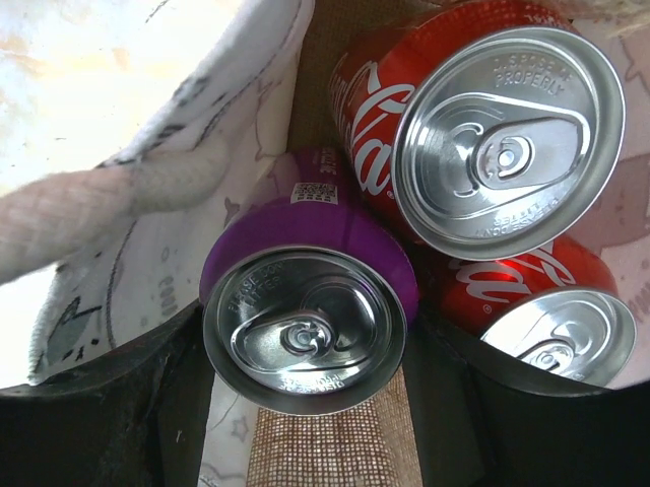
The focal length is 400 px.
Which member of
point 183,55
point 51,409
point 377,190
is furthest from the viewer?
point 183,55

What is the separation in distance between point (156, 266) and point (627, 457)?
104 millimetres

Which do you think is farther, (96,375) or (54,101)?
(54,101)

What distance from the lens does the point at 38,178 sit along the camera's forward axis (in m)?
0.202

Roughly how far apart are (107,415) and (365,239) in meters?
0.063

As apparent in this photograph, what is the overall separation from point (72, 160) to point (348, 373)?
179 mm

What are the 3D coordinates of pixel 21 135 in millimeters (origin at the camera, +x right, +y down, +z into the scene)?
(-148, -54, 192)

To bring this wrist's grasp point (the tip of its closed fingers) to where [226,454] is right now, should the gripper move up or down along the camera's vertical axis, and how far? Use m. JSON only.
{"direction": "down", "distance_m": 0.055}

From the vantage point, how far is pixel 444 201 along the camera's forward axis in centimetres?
9.5

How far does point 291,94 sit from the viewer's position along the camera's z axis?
0.605 feet

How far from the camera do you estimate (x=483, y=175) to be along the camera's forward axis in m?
0.092

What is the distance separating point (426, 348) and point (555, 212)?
0.158 feet

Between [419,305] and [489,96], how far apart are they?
64mm

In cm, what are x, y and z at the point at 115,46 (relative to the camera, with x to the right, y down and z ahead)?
(-9.4, -9.0, 17.6)

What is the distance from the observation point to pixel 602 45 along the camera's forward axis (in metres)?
0.154

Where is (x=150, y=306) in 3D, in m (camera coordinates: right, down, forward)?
(-0.048, 0.017, 0.109)

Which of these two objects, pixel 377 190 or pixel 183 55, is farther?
pixel 183 55

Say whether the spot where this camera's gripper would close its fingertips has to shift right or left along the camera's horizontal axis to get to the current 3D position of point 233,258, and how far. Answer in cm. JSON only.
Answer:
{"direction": "left", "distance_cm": 1.9}

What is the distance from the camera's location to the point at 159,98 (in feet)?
0.616

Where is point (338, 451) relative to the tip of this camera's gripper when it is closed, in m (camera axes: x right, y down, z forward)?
(0.010, 0.067, 0.020)

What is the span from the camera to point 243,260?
0.092 metres

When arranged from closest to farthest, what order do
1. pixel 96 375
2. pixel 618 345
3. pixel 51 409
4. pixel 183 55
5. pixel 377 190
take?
pixel 51 409
pixel 96 375
pixel 377 190
pixel 618 345
pixel 183 55

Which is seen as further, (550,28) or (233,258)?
(233,258)

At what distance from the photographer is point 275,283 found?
0.096m

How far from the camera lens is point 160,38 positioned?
0.578 feet

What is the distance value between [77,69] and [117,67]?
1.8 cm

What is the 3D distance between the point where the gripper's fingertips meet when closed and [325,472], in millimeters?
73
